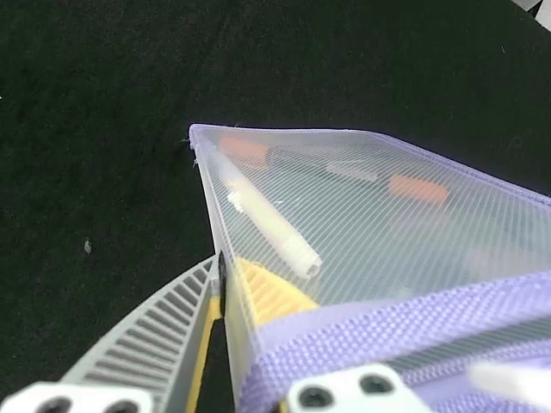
Hey, which is nearer the camera, pixel <37, 181> or pixel <431, 111>?
pixel <37, 181>
If you measured straight from pixel <170, 125> to pixel <431, 111> with a ruler, what would you get? Give it in meters. Just the number.
0.212
Compute the norm of the vector from pixel <331, 53> to pixel <254, 46>. Give it in meters. Just the number.
0.063
